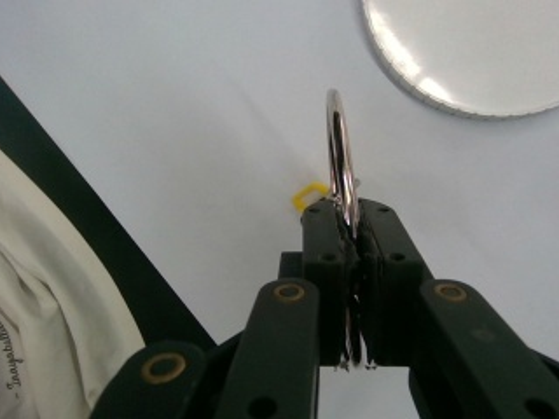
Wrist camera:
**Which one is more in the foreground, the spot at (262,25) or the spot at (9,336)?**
spot at (262,25)

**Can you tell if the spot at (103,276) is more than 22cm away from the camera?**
yep

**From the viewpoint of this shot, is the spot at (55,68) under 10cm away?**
nope

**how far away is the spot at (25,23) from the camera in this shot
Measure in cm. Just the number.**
29.4

